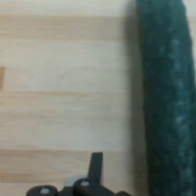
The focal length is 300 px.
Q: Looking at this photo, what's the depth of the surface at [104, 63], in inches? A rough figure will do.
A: 10 inches
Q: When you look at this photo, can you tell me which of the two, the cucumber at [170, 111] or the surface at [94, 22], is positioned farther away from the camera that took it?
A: The surface at [94, 22]
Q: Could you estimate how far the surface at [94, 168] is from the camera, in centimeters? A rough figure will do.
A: 15 centimeters
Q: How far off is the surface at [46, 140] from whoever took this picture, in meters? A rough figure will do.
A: 0.23 meters
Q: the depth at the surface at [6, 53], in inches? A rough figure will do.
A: 10 inches
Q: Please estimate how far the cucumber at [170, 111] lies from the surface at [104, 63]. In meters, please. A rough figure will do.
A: 0.08 meters
